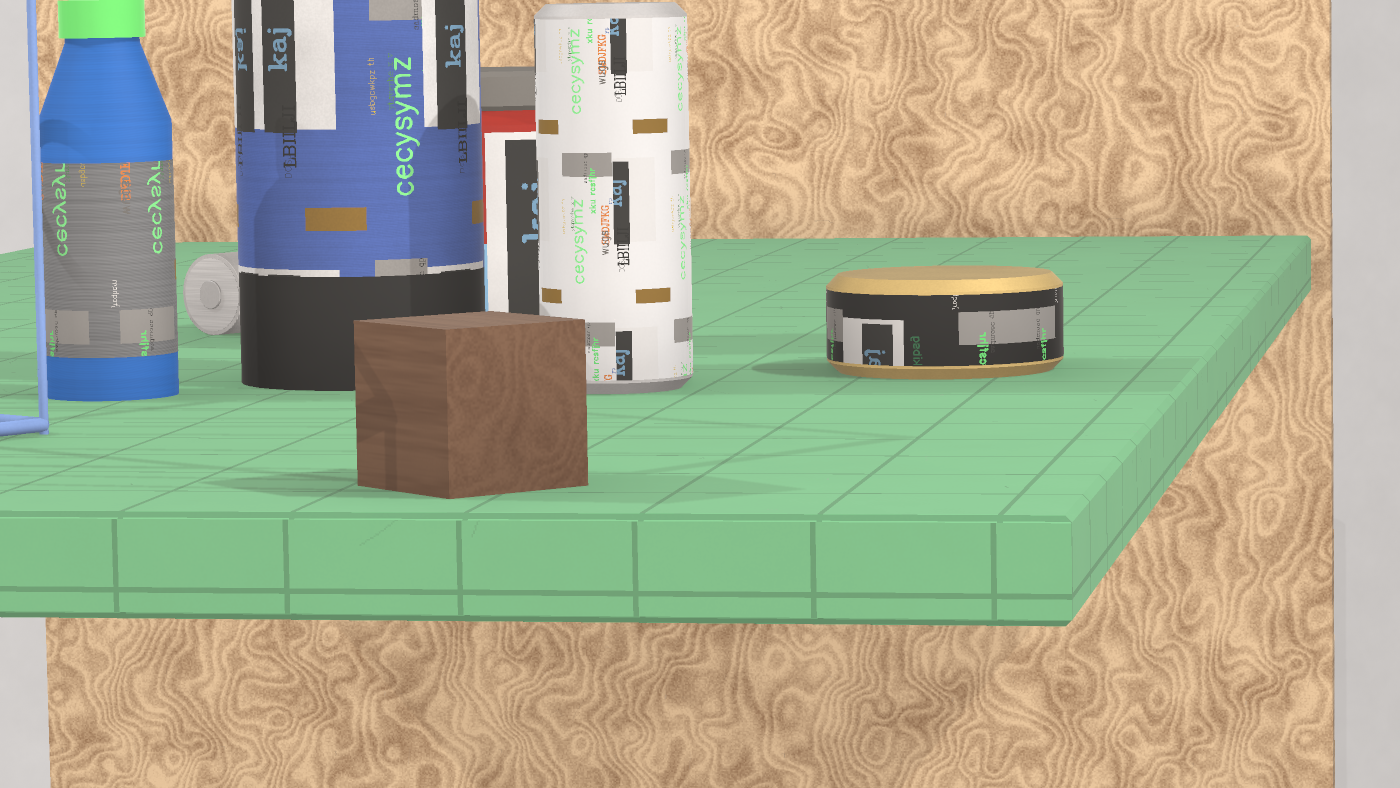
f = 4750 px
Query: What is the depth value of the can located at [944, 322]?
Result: 5.5 feet.
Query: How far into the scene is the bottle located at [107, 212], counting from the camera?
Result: 5.4 feet.
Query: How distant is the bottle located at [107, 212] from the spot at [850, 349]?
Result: 0.9 feet.
